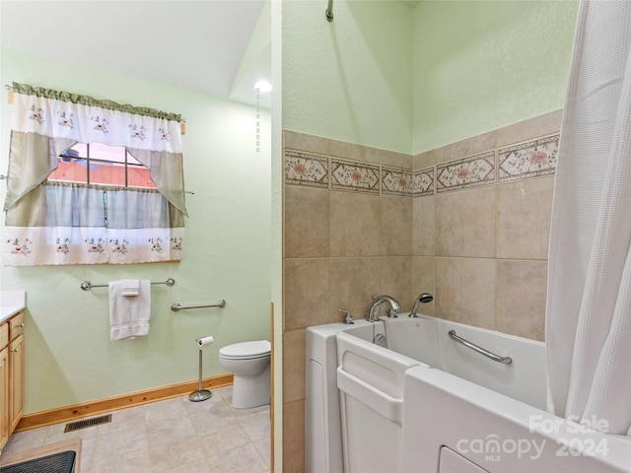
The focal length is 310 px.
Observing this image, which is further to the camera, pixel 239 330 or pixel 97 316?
pixel 239 330

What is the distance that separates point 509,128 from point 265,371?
2233mm

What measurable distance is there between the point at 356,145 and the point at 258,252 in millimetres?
1623

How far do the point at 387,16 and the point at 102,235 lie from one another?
240cm

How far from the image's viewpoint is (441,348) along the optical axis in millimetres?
1644

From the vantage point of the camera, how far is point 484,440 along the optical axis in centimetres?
75

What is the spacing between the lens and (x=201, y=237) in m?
2.67

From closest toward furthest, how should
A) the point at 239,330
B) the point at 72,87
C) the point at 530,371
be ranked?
the point at 530,371, the point at 72,87, the point at 239,330

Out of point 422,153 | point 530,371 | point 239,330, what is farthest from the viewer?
point 239,330

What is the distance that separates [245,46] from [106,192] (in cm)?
147

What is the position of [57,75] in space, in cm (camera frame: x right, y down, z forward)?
(-180, -113, 217)

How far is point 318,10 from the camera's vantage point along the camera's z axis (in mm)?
1528

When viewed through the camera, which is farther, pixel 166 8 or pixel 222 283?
pixel 222 283

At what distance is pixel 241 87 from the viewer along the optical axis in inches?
100

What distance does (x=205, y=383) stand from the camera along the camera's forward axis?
8.70 ft

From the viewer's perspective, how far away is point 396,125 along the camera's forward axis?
1.82m

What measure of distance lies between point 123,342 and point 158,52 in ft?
7.03

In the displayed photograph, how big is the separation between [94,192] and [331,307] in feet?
6.41

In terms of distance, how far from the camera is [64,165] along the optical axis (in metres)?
2.18

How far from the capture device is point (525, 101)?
1363 millimetres

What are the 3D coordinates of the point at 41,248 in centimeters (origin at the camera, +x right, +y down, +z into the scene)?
(-186, 8, 211)

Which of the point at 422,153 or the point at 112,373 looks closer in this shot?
the point at 422,153

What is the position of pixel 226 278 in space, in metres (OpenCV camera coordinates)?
(-0.80, 0.38, 2.78)
